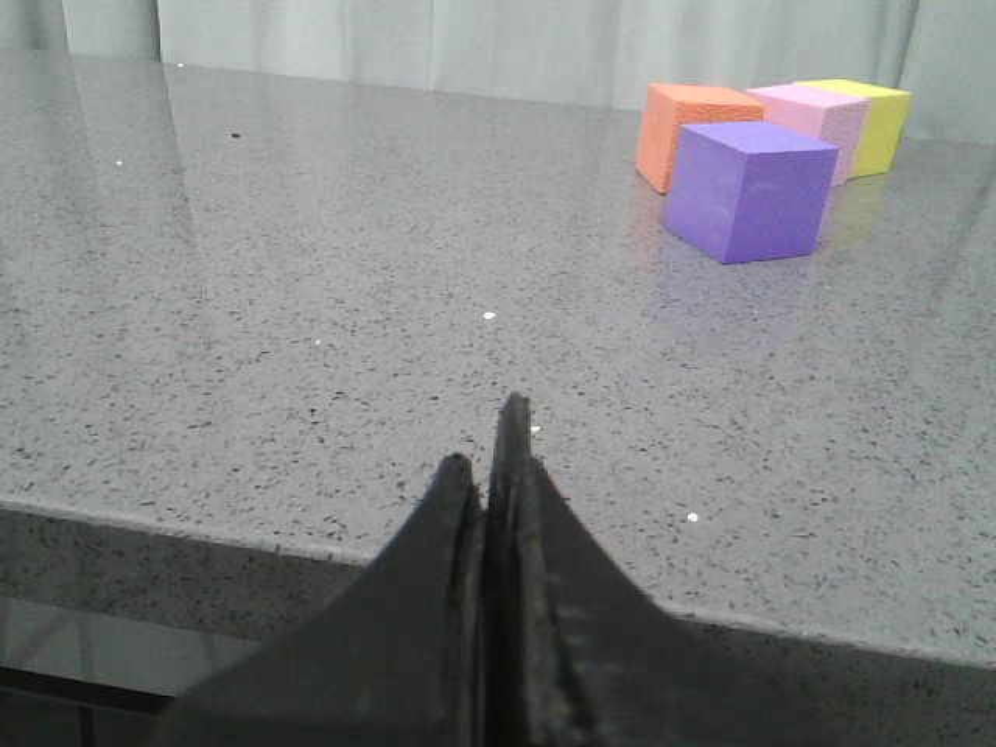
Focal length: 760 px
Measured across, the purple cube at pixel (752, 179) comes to 0.081 m.
